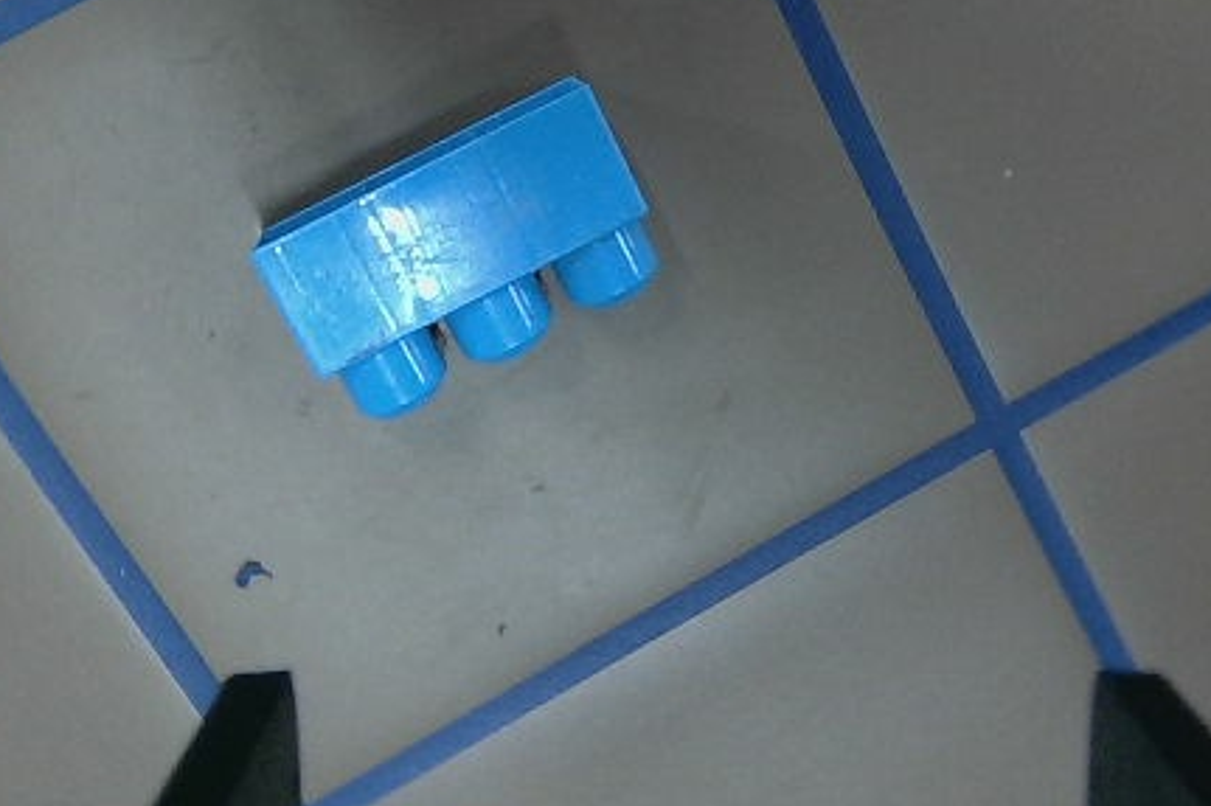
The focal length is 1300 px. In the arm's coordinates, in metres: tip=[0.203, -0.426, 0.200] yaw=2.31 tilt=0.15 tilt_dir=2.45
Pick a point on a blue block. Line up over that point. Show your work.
Blue block: at (445, 237)
Going straight down, the gripper lands at: (544, 368)
Error right in the picture ~ -0.027 m
Error up in the picture ~ 0.041 m
Picture right, in the arm's axes = (cos(yaw), sin(yaw)) = (cos(2.31), sin(2.31)) = (-0.674, 0.739)
Picture up, in the arm's axes = (-sin(yaw), cos(yaw)) = (-0.739, -0.674)
Move = error right * picture right + error up * picture up = -0.027 * (-0.674, 0.739) + 0.041 * (-0.739, -0.674) = (-0.012, -0.048) m
New position = tip + move = (0.203, -0.426) + (-0.012, -0.048) = (0.191, -0.474) m
Length of the move = sqrt((-0.012)**2 + (-0.048)**2) = 0.049 m
Already lined up (within 0.02 m)? 0.049 >= 0.02, so no
